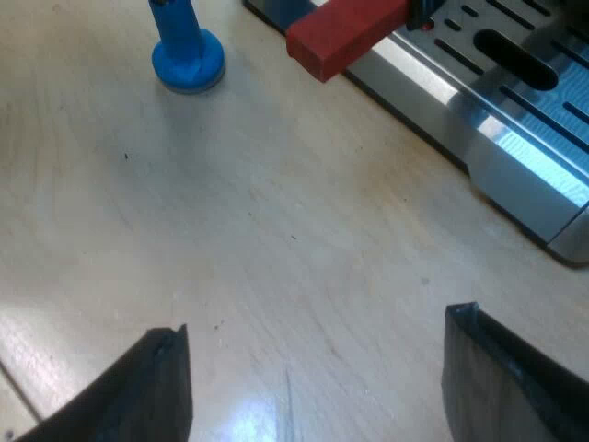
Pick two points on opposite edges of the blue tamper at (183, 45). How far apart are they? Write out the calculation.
Actual size ≈ 4.7 cm
Endpoints: (154, 48), (220, 43)
Apparent size = √((220 - 154)² + (48 - 43)²) = 66 px
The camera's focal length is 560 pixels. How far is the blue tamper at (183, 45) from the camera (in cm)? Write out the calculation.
Distance from the camera = focal length · actual size / apparent size = 560 · 4.7 / 66 = 39.9 cm
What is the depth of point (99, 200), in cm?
37.6
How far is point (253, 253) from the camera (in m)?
0.356
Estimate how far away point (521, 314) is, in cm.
33.3
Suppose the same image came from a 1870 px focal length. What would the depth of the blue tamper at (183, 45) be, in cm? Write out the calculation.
Distance from the camera = focal length · actual size / apparent size = 1870 · 4.7 / 66 = 133.2 cm
